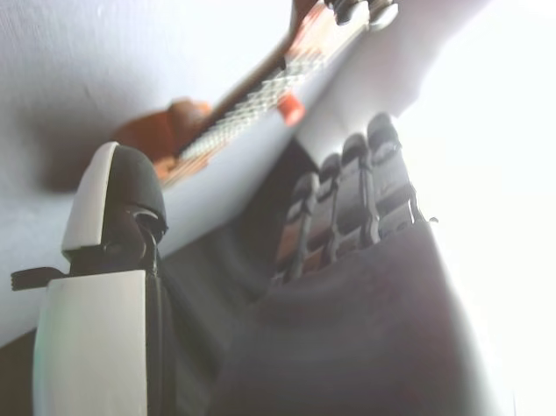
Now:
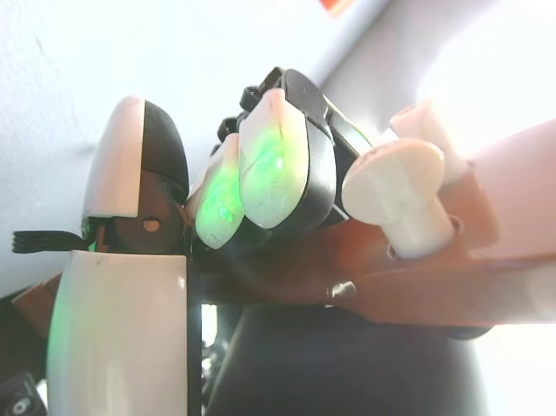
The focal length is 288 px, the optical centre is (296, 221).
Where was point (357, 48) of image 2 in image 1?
[356, 52]
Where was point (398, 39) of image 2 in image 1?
[395, 40]
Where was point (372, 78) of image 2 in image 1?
[373, 78]
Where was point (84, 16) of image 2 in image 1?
[124, 64]
